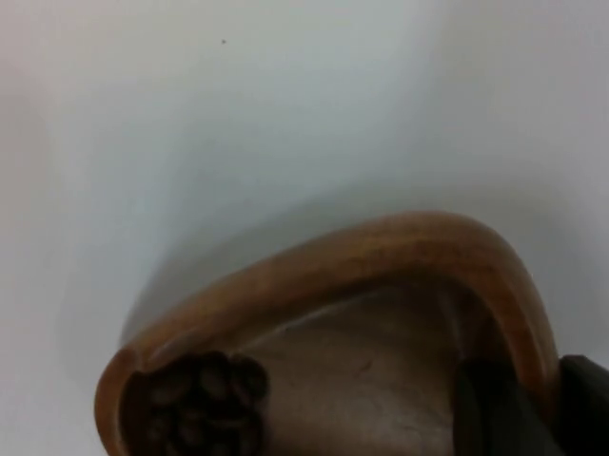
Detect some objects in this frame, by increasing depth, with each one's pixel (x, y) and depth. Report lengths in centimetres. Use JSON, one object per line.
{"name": "dark coffee bean", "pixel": [167, 389], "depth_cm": 12.3}
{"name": "dark coffee bean", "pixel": [214, 382], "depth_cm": 12.4}
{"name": "dark coffee bean", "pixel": [160, 425], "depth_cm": 12.5}
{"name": "dark coffee bean", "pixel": [191, 433], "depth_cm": 12.5}
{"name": "dark coffee bean", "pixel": [224, 424], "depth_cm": 12.6}
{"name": "dark coffee bean", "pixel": [248, 378], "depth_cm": 12.6}

